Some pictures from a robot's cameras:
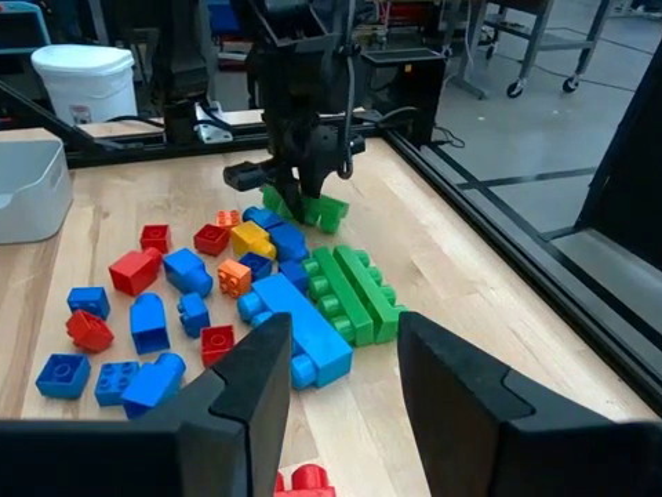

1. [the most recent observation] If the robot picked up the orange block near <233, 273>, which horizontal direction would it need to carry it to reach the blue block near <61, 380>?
left
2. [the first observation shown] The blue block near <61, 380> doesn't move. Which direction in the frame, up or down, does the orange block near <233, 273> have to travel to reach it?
down
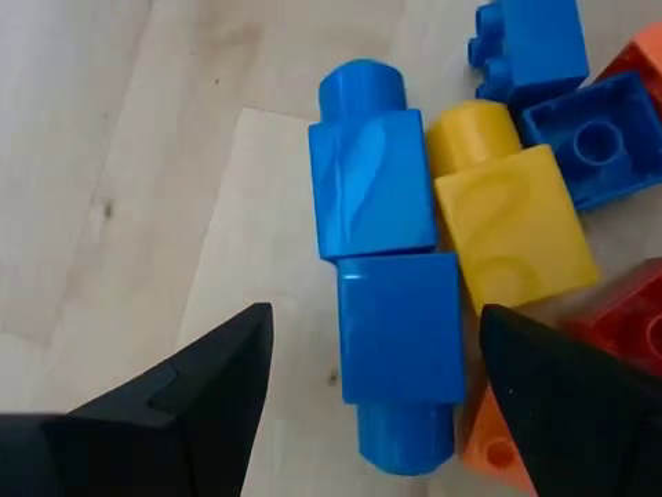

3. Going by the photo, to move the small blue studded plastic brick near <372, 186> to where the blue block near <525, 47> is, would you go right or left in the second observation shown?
right
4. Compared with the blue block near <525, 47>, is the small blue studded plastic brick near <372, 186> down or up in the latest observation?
down
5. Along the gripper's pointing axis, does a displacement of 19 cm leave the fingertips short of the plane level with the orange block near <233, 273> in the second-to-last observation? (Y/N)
Y
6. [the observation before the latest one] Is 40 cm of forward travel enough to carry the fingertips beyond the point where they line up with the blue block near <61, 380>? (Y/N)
Y
